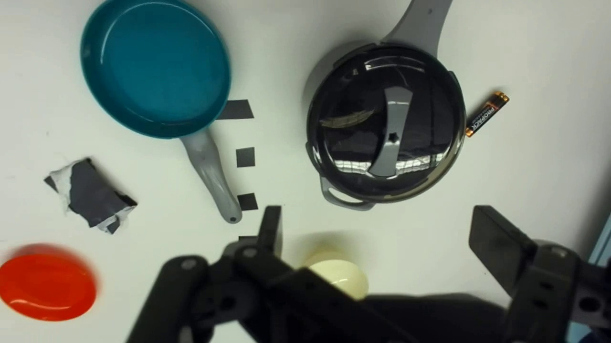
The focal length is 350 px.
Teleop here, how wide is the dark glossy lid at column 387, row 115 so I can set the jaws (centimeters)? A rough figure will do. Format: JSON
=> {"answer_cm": 11}
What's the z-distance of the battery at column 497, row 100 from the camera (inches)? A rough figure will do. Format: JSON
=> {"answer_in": 13}
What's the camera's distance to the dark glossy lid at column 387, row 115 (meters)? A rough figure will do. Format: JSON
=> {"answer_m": 0.23}
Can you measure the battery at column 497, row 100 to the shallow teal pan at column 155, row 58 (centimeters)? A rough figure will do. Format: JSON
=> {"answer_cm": 31}
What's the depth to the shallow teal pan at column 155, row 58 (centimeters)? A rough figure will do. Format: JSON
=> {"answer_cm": 29}
